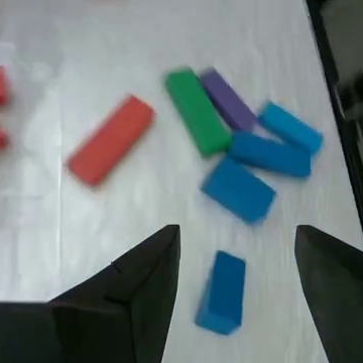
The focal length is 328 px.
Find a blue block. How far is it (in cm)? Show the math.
Pixel: (220, 292)
Edge pixels: (214, 332), (238, 258)
Span in the image = √((238 - 214)² + (332 - 258)²) = 78 px
Physical span ≈ 6.3 cm
Distance = focal length × physical span / span in the image = 328 × 6.3 / 78 = 26.5 cm
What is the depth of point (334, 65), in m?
0.417
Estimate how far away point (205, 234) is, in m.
0.292
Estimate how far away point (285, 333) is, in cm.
28.5
